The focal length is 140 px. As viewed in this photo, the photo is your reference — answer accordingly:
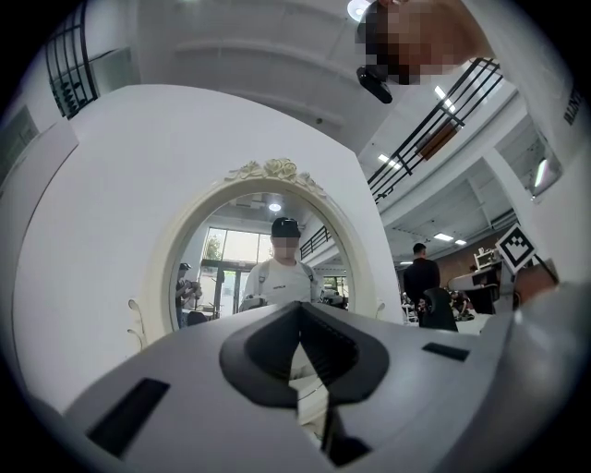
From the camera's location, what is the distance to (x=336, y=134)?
3.518 m

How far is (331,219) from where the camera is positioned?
41.2 centimetres

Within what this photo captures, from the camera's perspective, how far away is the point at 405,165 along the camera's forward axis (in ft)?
6.794

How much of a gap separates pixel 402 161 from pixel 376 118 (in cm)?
184.1

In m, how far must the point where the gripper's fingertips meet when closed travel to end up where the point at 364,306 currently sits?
0.291

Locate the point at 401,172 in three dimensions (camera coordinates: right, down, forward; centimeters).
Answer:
(211.0, -128.3, 231.0)

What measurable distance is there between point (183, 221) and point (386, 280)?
2.041 ft

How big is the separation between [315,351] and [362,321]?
0.146 feet

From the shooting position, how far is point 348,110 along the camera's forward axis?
2836mm

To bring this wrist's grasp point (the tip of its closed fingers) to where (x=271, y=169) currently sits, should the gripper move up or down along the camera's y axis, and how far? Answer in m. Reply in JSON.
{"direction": "up", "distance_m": 0.245}

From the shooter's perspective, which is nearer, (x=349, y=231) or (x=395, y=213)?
(x=349, y=231)

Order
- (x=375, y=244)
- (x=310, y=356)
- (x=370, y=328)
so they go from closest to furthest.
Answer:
(x=370, y=328), (x=310, y=356), (x=375, y=244)

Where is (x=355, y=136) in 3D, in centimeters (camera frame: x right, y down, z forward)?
(169.0, -291.3, 341.9)

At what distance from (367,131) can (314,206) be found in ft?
14.548

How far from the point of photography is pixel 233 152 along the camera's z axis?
16.45 inches

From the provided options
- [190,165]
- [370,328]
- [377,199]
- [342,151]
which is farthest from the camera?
[377,199]

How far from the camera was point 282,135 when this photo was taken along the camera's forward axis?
579 mm

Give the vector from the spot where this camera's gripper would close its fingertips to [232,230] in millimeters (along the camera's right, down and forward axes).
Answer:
(-179, -66, 236)

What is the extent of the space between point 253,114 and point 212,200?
0.654 m

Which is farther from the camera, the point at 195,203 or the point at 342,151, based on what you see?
the point at 342,151

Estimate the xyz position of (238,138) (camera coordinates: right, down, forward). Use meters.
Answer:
(-0.234, -0.388, 0.465)

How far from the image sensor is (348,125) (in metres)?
3.201

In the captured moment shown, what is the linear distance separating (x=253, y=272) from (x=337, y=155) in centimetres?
72.2

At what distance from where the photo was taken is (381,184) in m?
2.890

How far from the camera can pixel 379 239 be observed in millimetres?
508

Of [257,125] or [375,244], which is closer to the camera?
[375,244]

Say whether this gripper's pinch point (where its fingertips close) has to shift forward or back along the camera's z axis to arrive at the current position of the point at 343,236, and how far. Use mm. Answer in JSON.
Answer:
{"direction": "forward", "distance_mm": 287}
